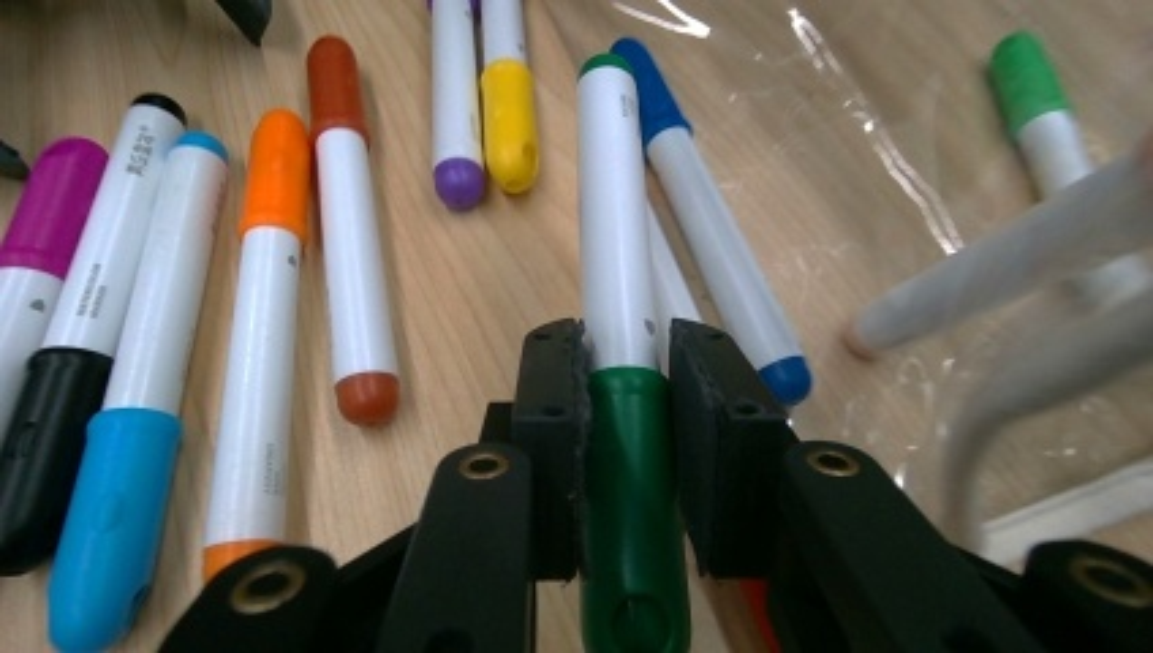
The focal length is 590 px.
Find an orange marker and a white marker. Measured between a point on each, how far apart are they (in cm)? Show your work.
Orange marker: pixel (357, 319), depth ≈ 14.5 cm
White marker: pixel (458, 167), depth ≈ 17.0 cm
Difference in the image plane ≈ 4.8 cm
Depth difference = 17.0 − 14.5 = 2.5 cm
Total distance = √(difference in the image plane² + depth difference²) = √(4.8² + 2.5²) = 5.4 cm
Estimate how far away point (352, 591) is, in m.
0.06
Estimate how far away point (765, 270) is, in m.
0.18
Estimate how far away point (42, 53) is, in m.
0.20
